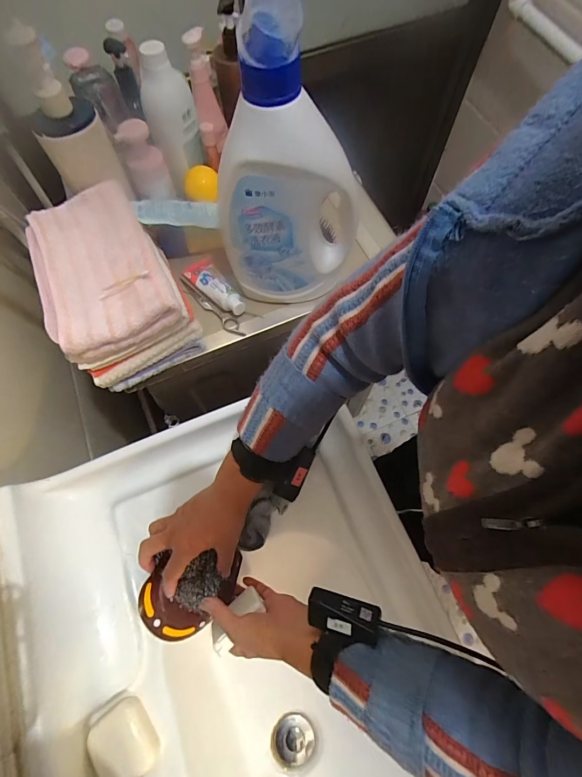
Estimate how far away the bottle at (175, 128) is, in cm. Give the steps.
Edges: (144, 41), (182, 196)
Actual size ~ 25.3 cm
Size in pixels = sqrt((182 - 144)**2 + (196 - 41)**2) = 160 px
Focal length ~ 360 px
Distance = focal length * actual size / size in pixels = 360 * 25.3 / 160 = 56.9 cm
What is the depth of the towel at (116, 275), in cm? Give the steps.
Edges: (65, 201), (130, 353)
Actual size ~ 22.4 cm
Size in pixels = sqrt((130 - 65)**2 + (353 - 201)**2) = 165 px
Distance = focal length * actual size / size in pixels = 360 * 22.4 / 165 = 48.9 cm
